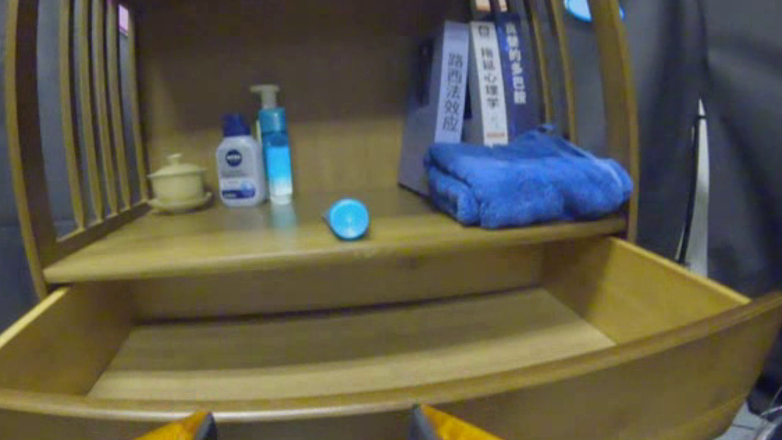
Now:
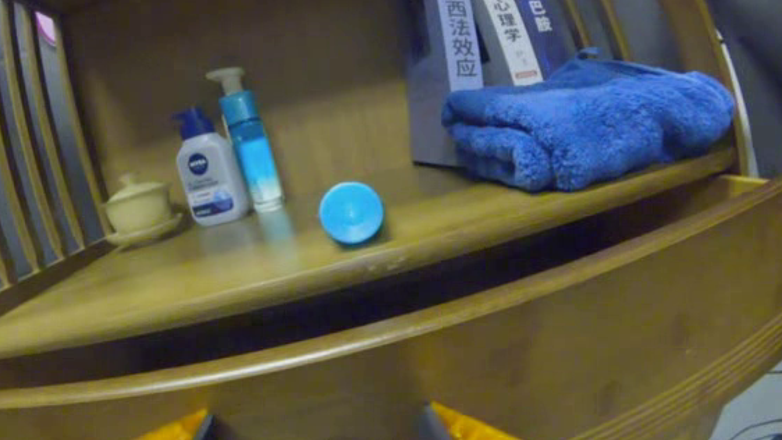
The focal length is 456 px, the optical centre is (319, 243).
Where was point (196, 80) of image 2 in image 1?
[240, 88]
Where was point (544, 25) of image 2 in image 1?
[520, 98]
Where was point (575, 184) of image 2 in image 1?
[491, 225]
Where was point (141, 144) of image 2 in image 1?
[184, 129]
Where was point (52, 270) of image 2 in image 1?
[110, 221]
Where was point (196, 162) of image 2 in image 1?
[232, 156]
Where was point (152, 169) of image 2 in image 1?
[192, 152]
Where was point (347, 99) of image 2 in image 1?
[356, 124]
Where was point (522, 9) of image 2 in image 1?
[506, 82]
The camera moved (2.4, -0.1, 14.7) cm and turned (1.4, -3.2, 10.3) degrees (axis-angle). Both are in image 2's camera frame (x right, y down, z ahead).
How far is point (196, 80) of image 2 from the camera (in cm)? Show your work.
In image 1: (240, 88)
Lens distortion: too large to triangulate
Depth ≈ 52.1 cm
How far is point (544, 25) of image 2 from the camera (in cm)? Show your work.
In image 1: (520, 98)
Lens distortion: too large to triangulate
Depth ≈ 34.9 cm
